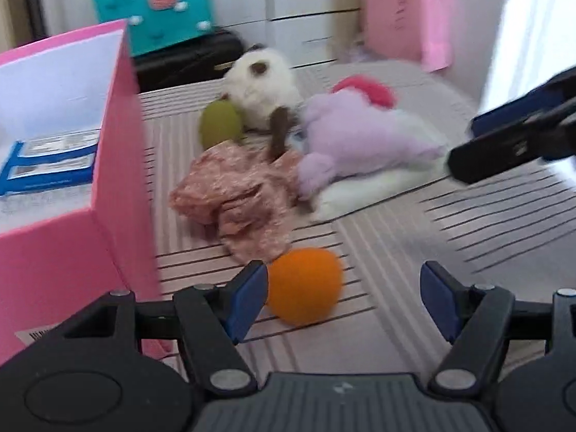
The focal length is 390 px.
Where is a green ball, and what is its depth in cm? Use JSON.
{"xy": [221, 124], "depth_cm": 29.3}
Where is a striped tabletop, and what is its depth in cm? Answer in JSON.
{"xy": [493, 212], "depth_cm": 27.3}
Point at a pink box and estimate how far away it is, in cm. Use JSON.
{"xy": [97, 232], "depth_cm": 11.0}
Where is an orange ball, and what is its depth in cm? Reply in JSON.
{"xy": [305, 287], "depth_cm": 17.8}
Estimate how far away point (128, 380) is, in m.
0.050
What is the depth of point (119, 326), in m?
0.069
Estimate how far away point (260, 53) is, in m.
0.328
